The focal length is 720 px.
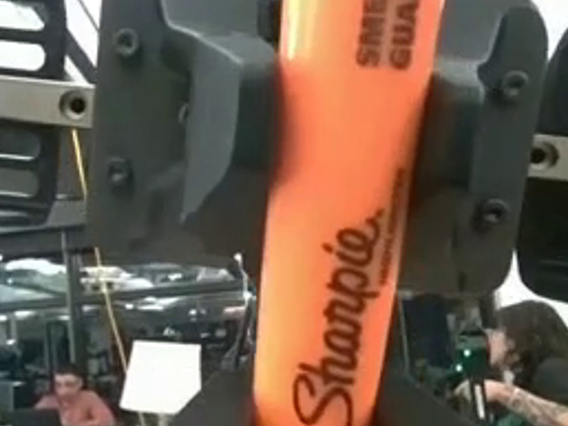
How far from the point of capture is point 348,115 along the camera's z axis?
0.271ft

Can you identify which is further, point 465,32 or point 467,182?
point 465,32

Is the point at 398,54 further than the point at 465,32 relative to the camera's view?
No

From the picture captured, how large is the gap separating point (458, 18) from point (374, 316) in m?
0.074

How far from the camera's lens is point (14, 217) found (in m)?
0.159

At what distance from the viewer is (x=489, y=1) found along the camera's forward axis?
0.143m

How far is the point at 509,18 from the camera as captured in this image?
14.0 cm

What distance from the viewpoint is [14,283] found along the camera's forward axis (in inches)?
173.48

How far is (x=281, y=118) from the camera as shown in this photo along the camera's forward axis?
8.7cm

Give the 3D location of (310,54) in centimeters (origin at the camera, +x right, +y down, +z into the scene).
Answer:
(0.3, -1.8, 8.3)

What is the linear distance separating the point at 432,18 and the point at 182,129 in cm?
6.8

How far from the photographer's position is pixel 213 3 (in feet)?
0.437

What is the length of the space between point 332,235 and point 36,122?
0.321ft

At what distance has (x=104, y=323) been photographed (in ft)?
14.102

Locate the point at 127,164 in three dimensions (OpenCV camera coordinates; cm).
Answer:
(-3.1, -0.9, 14.0)

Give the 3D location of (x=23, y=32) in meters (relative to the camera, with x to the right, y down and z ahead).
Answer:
(-0.060, -0.041, 0.166)

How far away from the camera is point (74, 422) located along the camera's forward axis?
377.6 centimetres

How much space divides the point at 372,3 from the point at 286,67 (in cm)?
1.2

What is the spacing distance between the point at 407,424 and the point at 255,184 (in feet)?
0.115

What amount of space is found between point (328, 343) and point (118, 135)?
0.072 metres
